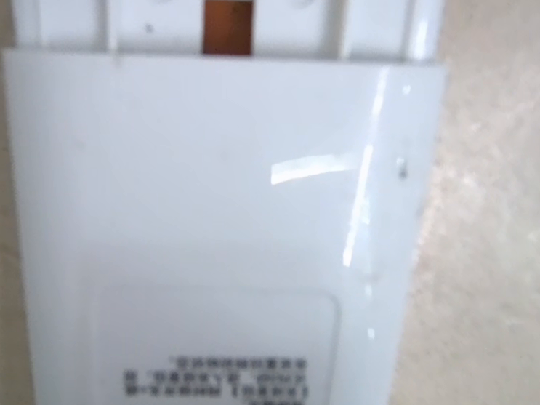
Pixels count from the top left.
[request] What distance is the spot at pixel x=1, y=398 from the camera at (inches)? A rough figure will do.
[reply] 3 inches
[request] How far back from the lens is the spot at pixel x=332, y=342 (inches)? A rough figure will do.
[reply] 3 inches
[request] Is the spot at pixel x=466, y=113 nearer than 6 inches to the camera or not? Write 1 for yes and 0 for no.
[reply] 1
